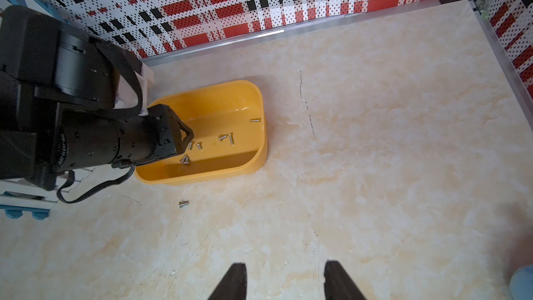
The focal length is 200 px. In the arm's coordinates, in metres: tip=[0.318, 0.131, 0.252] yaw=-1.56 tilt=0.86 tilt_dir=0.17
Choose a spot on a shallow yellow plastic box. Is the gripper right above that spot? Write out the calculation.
Shallow yellow plastic box: at (217, 109)
Spot straight below the gripper: (310, 260)
Error right in the picture ≈ -0.179 m
Error up in the picture ≈ 0.271 m
Picture right, in the arm's axes = (cos(yaw), sin(yaw)) = (cos(-1.56), sin(-1.56)) = (0.011, -1.000)
Picture up, in the arm's axes = (-sin(yaw), cos(yaw)) = (1.000, 0.011)
Move = error right * picture right + error up * picture up = -0.179 * (0.011, -1.000) + 0.271 * (1.000, 0.011) = (0.269, 0.182) m
Goal = tip + move = (0.318, 0.131) + (0.269, 0.182) = (0.587, 0.313) m
Length of the move = sqrt(0.269^2 + 0.182^2) = 0.325 m
Lined up (within 0.02 m)? 0.325 >= 0.02, so no
